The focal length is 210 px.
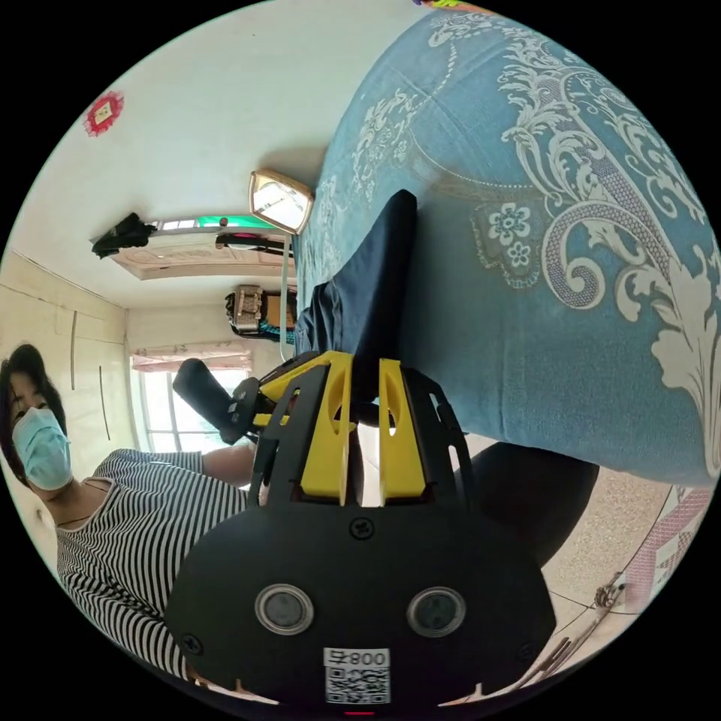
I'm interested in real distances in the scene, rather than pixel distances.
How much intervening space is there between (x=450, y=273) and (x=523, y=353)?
0.384 ft

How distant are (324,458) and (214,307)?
13.960 feet

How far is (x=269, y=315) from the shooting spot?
2925mm

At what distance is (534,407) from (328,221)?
893mm

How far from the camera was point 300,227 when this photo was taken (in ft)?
4.01

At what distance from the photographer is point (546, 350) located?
125mm

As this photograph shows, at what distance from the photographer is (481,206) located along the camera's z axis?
0.526 feet

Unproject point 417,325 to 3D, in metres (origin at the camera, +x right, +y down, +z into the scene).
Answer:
(0.069, -0.053, 0.263)

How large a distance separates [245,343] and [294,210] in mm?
3005

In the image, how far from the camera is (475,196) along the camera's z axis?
16.3cm

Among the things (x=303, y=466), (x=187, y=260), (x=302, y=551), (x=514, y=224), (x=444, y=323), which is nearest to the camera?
(x=302, y=551)

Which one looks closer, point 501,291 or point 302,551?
point 302,551

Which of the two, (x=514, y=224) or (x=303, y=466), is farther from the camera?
(x=514, y=224)

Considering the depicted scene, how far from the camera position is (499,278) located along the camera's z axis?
0.512ft

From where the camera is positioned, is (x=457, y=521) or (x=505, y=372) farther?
(x=505, y=372)

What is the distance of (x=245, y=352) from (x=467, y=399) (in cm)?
400.5

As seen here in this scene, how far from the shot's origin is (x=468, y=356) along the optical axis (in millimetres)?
195

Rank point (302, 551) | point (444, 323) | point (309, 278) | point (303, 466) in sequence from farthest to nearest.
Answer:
point (309, 278), point (444, 323), point (303, 466), point (302, 551)

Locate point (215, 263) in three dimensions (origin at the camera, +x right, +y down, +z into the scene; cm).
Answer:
(-180.8, -126.3, 201.6)

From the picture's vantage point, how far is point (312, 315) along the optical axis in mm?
771

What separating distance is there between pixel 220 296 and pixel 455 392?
12.567 ft

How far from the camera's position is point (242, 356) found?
3.48 m

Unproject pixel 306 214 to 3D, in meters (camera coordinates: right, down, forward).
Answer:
(-0.353, -0.937, 1.074)
